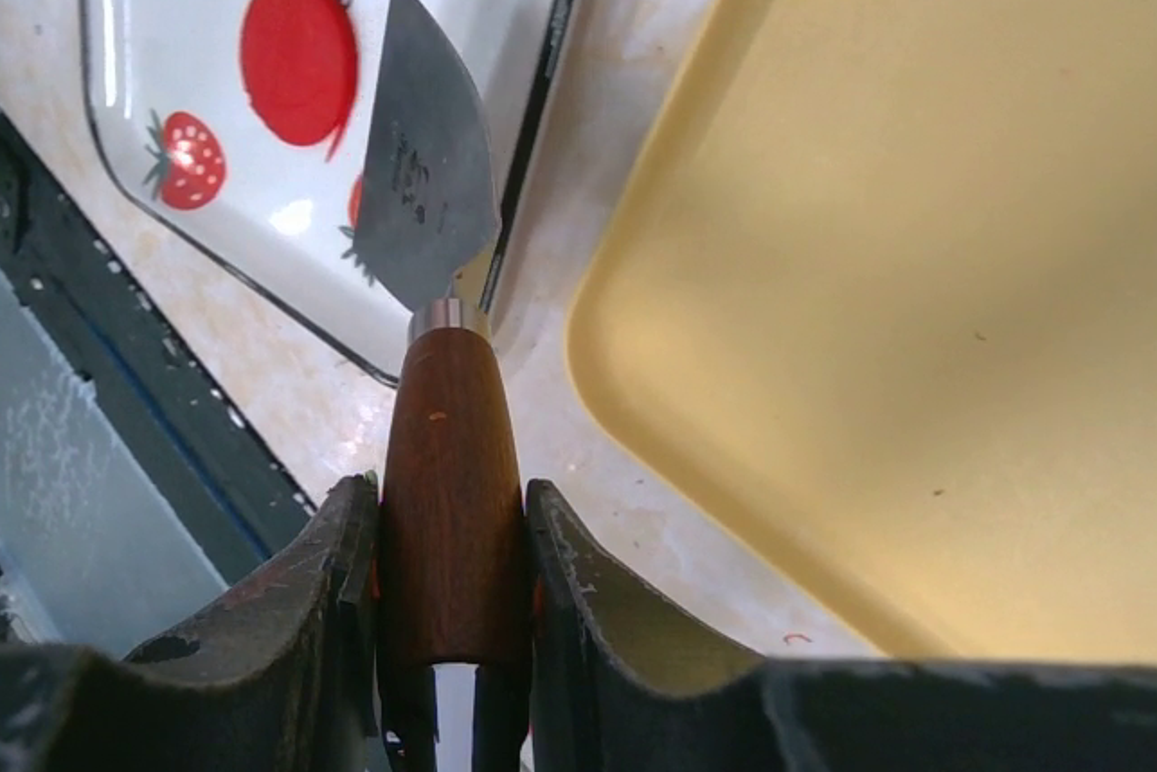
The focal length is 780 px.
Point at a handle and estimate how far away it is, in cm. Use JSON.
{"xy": [452, 555], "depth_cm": 12.0}
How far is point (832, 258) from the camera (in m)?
0.201
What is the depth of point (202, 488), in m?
0.463
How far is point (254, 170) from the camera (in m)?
0.342
